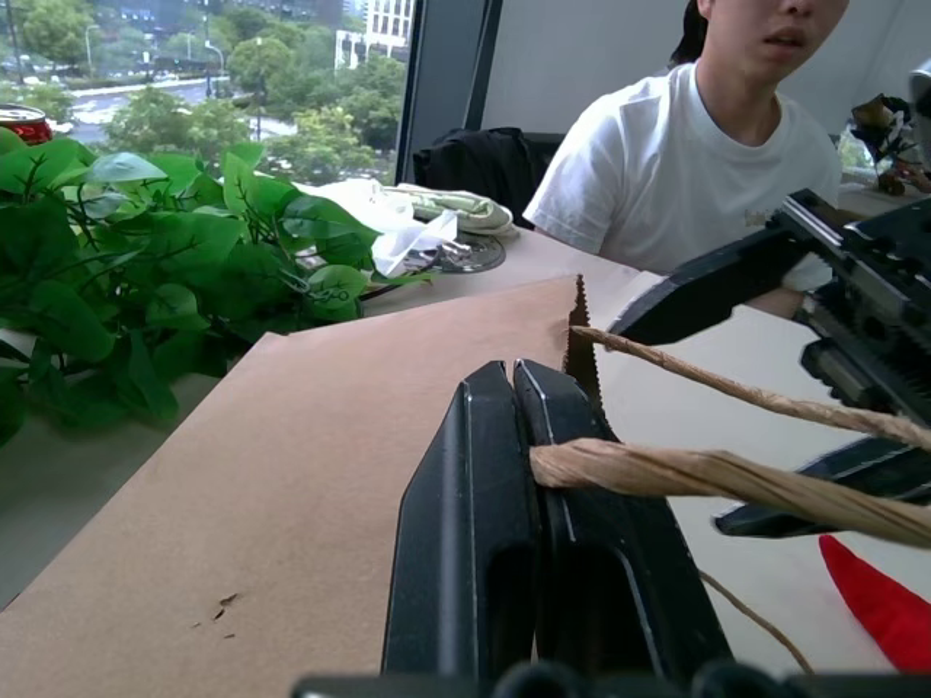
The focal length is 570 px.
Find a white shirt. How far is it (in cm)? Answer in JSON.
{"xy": [700, 146], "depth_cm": 81.3}
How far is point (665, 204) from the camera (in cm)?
83.5
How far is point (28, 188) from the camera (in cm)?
30.1
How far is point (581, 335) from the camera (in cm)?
14.1
